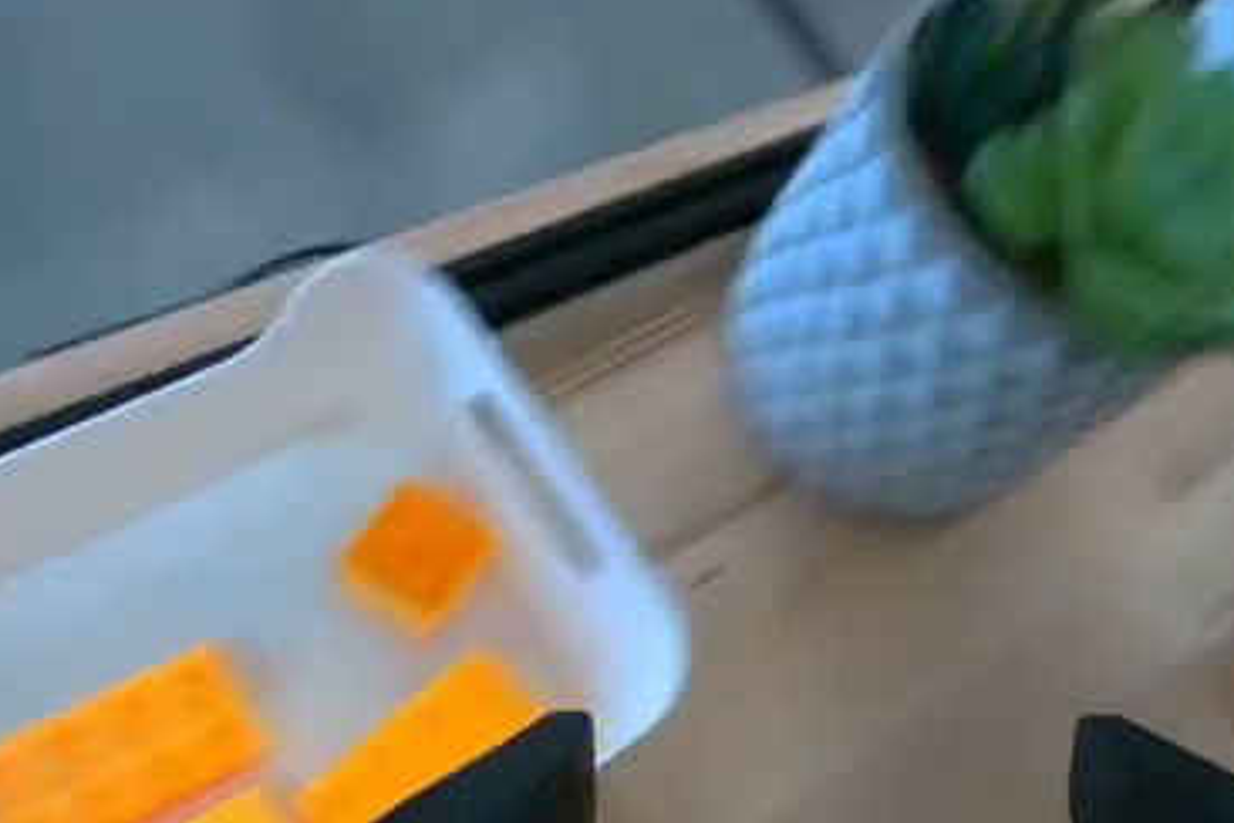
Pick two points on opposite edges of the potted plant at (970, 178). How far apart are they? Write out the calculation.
True span ≈ 11.8 cm
Edges: (890, 42), (1108, 411)
Apparent span = √((1108 - 890)² + (411 - 42)²) = 429 px
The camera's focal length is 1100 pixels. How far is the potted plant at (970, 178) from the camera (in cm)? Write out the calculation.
Distance from the camera = focal length × true span / apparent span = 1100 × 11.8 / 429 = 30.3 cm
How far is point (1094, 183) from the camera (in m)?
0.266
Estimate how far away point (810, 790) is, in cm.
35.2
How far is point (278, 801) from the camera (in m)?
0.273
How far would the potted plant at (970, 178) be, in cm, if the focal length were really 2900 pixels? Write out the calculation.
Distance from the camera = focal length × true span / apparent span = 2900 × 11.8 / 429 = 79.8 cm
